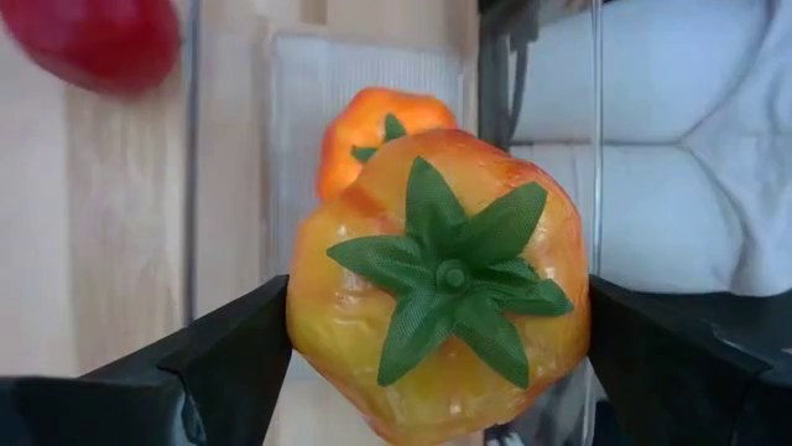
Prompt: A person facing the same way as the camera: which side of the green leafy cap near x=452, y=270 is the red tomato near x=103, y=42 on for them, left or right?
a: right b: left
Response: b

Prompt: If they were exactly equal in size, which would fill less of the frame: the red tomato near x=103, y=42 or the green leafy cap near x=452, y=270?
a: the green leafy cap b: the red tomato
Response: b

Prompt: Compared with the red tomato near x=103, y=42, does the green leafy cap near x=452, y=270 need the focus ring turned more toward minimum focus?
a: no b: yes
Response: b

